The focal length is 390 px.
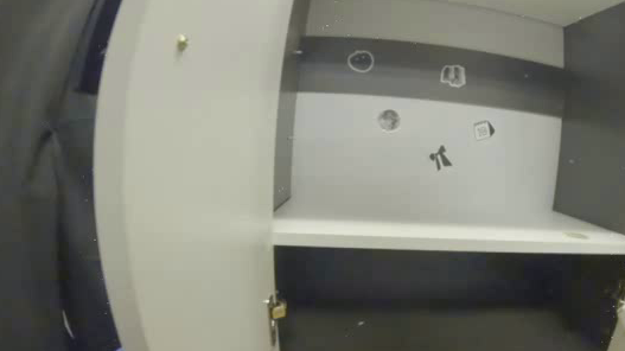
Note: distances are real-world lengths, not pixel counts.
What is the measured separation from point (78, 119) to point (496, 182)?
3.193ft

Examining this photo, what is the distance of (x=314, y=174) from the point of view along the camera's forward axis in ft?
2.11

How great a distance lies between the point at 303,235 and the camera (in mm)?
394

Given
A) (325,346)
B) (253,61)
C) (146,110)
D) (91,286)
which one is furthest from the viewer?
(91,286)

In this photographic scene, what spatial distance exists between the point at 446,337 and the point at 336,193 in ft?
1.08

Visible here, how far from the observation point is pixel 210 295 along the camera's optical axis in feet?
0.80

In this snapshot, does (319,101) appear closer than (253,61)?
No

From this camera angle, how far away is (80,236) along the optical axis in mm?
815

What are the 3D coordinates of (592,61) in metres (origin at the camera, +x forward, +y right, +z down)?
(0.505, 0.464, -0.258)

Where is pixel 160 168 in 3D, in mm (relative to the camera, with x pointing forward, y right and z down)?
(177, -75, -6)

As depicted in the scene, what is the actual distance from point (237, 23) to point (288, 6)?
16.8cm

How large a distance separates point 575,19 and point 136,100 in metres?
0.75

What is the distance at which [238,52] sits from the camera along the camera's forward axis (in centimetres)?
26.5

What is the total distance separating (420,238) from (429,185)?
27.0 centimetres

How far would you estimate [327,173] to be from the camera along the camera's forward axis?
64.1 centimetres

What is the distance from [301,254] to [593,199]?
0.51 metres

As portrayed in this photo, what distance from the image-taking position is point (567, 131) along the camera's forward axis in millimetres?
579

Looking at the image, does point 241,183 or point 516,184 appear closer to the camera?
point 241,183

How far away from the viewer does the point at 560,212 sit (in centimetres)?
57.6

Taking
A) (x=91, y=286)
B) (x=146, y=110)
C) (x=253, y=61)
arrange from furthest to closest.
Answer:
1. (x=91, y=286)
2. (x=253, y=61)
3. (x=146, y=110)

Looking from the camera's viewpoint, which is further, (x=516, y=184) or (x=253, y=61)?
(x=516, y=184)

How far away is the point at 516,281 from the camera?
0.63 meters

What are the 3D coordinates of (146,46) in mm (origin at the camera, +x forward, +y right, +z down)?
(146, -74, -66)
